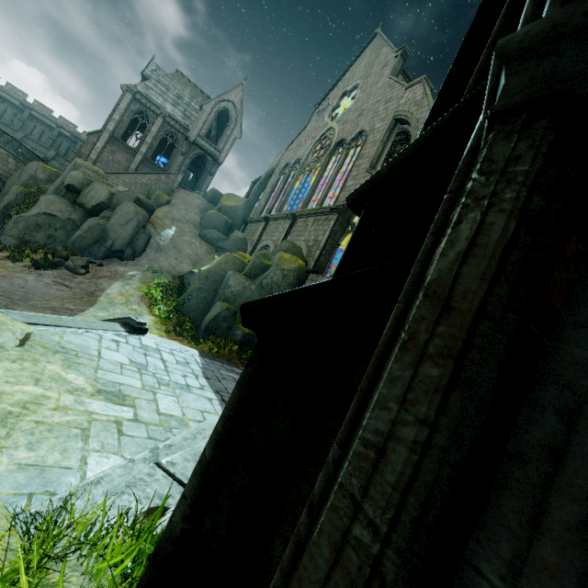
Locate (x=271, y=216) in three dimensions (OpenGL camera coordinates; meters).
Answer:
(-2.06, 7.10, -26.91)

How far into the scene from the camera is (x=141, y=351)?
28.3 feet

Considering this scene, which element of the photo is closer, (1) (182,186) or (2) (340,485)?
(2) (340,485)

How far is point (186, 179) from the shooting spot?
47.3 meters

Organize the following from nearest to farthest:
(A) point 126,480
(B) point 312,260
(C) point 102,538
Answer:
(C) point 102,538, (A) point 126,480, (B) point 312,260

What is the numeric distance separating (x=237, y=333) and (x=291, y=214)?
1202 cm

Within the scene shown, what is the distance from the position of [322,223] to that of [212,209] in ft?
49.7

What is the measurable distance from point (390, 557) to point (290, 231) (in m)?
23.3

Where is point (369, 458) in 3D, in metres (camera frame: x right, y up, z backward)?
(0.17, -0.36, -0.65)

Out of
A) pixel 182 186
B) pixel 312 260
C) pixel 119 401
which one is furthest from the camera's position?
pixel 182 186

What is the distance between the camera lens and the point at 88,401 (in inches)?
194

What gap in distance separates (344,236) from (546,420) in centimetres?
1807

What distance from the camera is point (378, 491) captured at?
606 mm

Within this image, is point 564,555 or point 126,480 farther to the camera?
point 126,480

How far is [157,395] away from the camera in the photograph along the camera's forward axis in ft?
20.9

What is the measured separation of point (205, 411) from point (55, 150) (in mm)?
53606

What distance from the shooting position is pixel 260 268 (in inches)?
656

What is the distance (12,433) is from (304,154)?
29.8m

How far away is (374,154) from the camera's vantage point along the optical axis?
19.0 meters

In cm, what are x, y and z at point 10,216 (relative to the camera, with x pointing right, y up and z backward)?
(-2125, 582, -2205)

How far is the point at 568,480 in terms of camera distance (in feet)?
1.74

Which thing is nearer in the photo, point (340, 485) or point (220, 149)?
point (340, 485)

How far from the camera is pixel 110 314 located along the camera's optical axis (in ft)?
44.8
